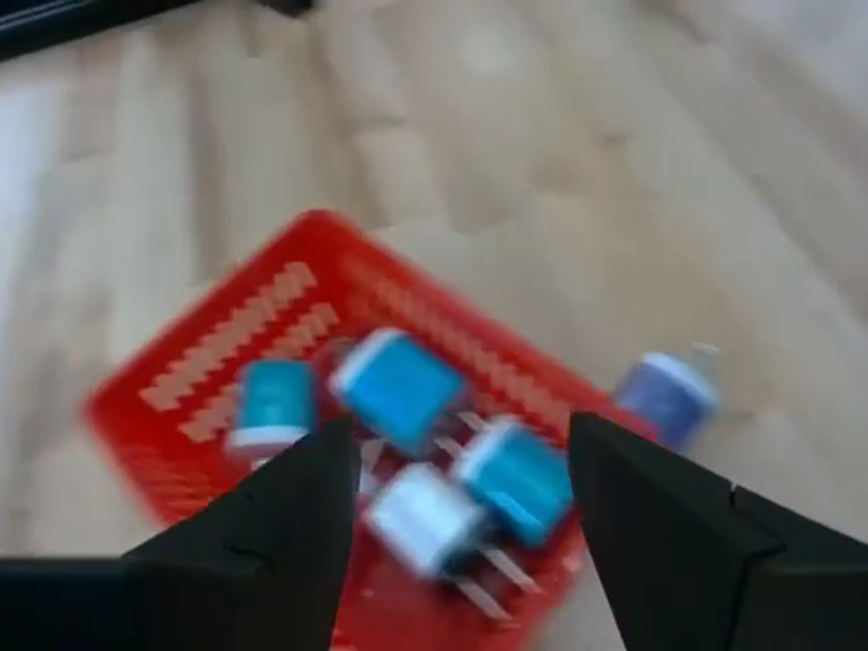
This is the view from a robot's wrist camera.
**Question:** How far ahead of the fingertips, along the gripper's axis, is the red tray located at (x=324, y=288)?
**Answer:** ~5.2 inches.

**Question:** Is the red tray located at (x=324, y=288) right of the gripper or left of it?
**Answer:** Left.

